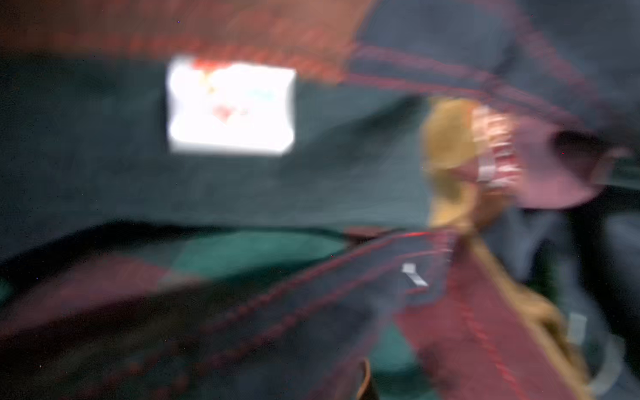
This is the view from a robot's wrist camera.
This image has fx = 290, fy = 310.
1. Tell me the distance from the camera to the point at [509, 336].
Approximately 100 millimeters.
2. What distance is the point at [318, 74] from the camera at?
Approximately 59 millimeters.
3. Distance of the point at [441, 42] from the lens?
Approximately 66 millimeters.
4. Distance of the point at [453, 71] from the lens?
Approximately 71 millimeters.
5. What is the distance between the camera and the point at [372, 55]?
Approximately 61 millimeters.
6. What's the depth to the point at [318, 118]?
Approximately 62 millimeters.
